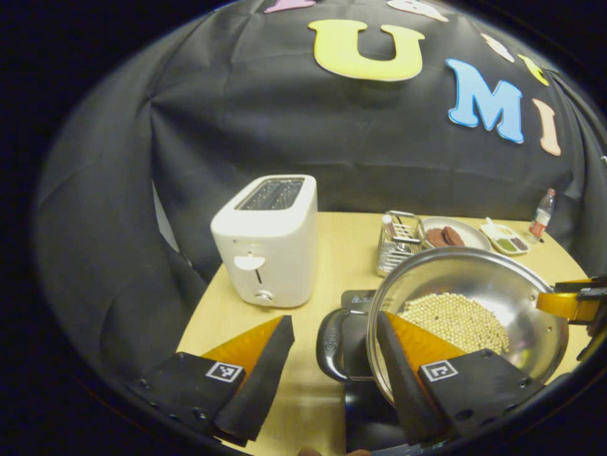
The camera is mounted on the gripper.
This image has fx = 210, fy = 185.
> What is the distance between the camera and the bench located at x=338, y=253? Reply in plain English.
I'd say 0.455 metres.
> Which is the closer of the two, the point at x=166, y=163 or the point at x=353, y=272? Reply in plain English.
The nearer one is the point at x=353, y=272.
> Quick one: depth of the point at x=261, y=329? Reply in plain English.
Approximately 0.126 metres.
> what is distance of the point at x=358, y=211 to the camera
Reply in plain English.
Roughly 0.624 metres.
> What's the camera's distance to the point at x=418, y=120? Reply in plain English.
I'd estimate 0.422 metres.
> Depth reading at the point at x=315, y=208? Reply in plain English.
Somewhere near 0.372 metres.
